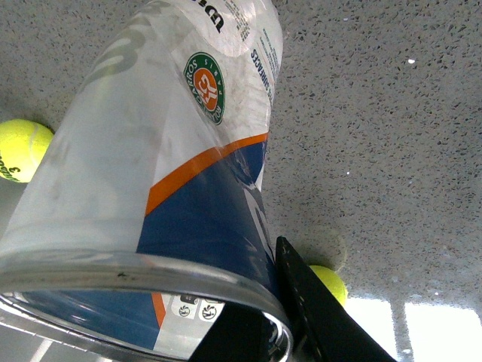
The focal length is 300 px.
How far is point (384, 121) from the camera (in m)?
0.233
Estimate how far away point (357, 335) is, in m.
0.061
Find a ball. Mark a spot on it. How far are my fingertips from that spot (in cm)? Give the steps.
Where the fingertips would meet: at (266, 248), depth ≈ 10.2 cm
Ball: at (325, 274), depth ≈ 34.4 cm
Ahead = object depth - fingertip depth = 34.4 - 10.2 = 24.2 cm
Right of the fingertips ≈ 8.9 cm
Down from the fingertips ≈ 8.1 cm
Total distance = sqrt(ahead^2 + right^2 + down^2) = sqrt(24.2^2 + 8.9^2 + 8.1^2) = 27.0 cm
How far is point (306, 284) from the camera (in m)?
0.074
